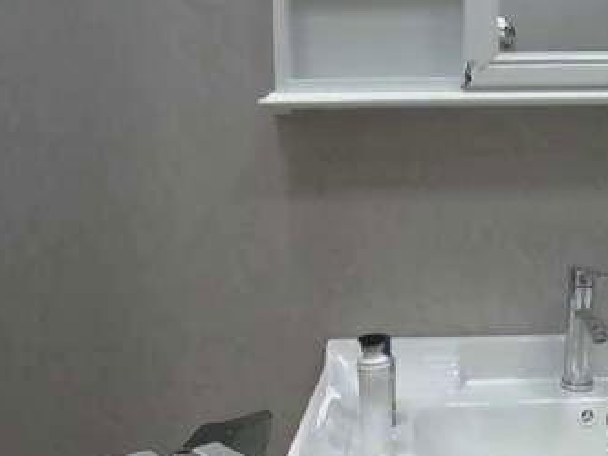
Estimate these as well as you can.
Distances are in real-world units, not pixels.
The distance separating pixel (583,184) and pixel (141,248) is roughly 702 mm.
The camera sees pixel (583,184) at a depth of 1078 mm.
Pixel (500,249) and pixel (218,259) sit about 446 mm from each other.
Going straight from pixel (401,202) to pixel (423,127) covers 121 mm.
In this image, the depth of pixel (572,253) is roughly 1089 mm.
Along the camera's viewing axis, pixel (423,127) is 1105 mm out.
